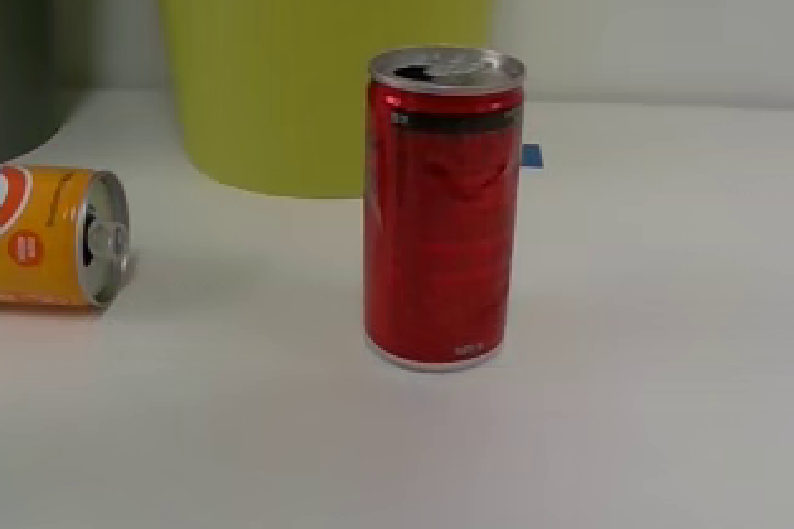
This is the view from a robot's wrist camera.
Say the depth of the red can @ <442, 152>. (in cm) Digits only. 31.1
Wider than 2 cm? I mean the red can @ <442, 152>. Yes.
